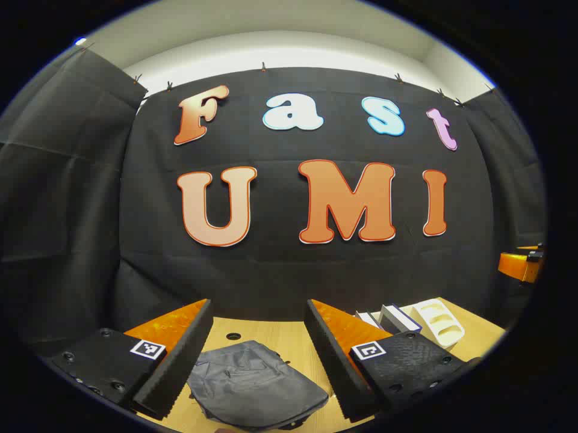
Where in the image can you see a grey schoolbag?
(253, 385)

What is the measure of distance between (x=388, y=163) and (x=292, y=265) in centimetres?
61.3

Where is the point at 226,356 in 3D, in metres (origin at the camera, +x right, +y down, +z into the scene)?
(-0.164, 0.476, 0.405)

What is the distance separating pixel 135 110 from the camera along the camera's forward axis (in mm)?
667

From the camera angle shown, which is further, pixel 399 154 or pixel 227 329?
pixel 399 154

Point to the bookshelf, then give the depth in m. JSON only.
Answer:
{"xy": [400, 319], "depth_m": 0.311}

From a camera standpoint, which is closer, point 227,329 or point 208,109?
point 227,329

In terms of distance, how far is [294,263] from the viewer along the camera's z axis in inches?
27.02

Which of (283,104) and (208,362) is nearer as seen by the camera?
(208,362)

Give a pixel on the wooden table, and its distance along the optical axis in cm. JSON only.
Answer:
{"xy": [283, 340], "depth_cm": 56.0}

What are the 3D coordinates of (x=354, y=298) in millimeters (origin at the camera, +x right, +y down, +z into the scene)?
(284, 378, 701)

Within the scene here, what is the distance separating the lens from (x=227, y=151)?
27.81 inches

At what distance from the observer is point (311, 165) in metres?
0.677

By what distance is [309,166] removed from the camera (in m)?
0.677

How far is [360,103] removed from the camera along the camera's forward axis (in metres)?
0.724

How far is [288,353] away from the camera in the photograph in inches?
18.89

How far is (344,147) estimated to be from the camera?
705 mm

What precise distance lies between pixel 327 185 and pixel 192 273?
0.662 meters

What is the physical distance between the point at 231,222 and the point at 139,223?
454mm

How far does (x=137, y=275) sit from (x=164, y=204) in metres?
0.427
